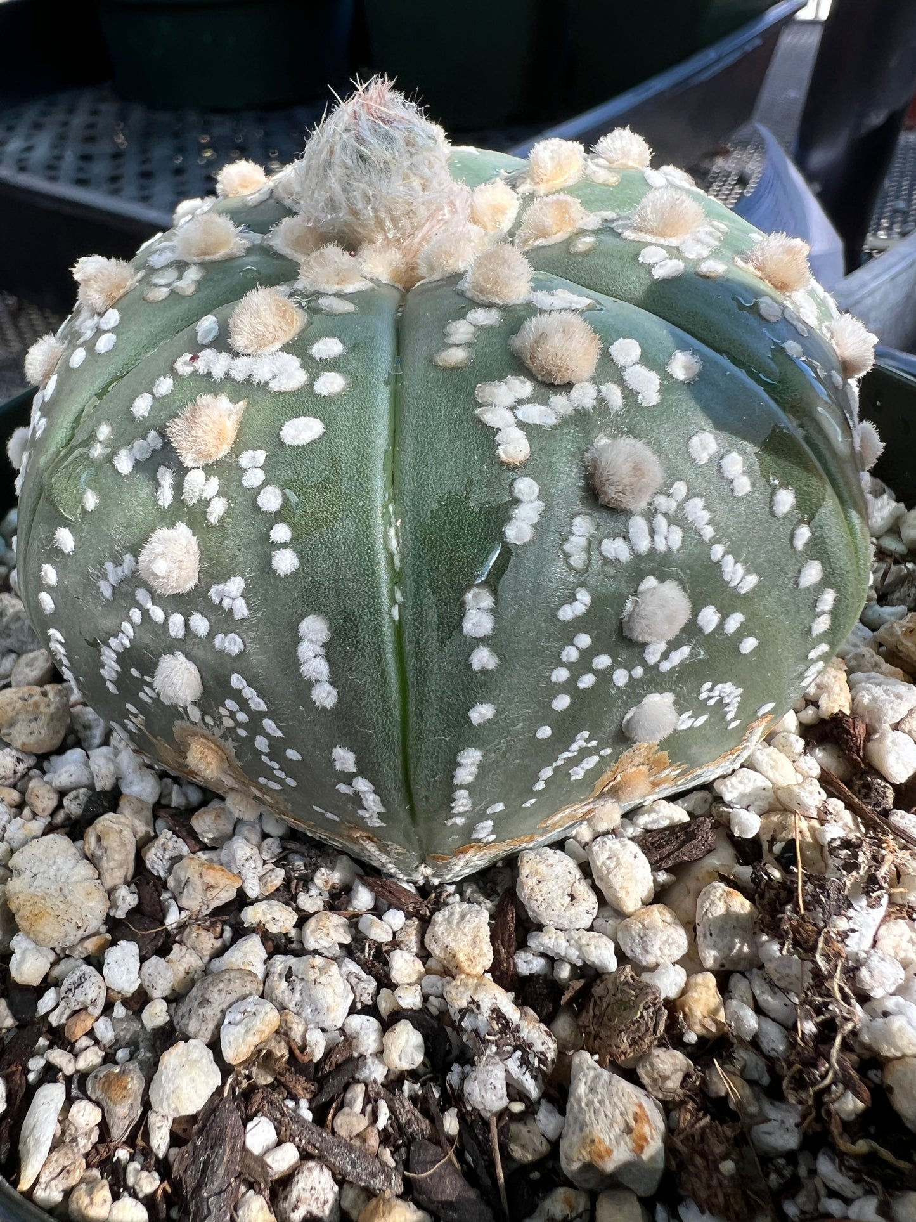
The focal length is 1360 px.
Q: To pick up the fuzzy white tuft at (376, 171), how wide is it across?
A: 0.015m
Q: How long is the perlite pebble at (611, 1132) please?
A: 0.013m
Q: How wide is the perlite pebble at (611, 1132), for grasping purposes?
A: 0.009m
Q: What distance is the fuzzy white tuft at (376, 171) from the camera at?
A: 0.113m
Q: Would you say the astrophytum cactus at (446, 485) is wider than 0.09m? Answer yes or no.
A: No
